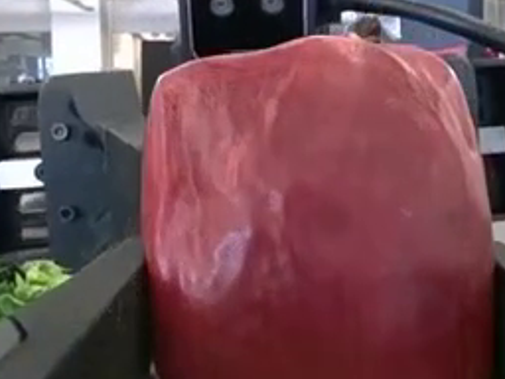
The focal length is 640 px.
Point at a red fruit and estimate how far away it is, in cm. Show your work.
Location: (318, 214)
Edge pixels: (150, 273), (492, 273)
Apparent span = 492 - 150 = 342 px
Real span ≈ 4.9 cm
Distance = focal length × real span / apparent span = 640 × 4.9 / 342 = 9.2 cm
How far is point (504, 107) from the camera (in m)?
0.221
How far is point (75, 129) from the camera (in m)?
0.191
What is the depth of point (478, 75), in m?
0.226
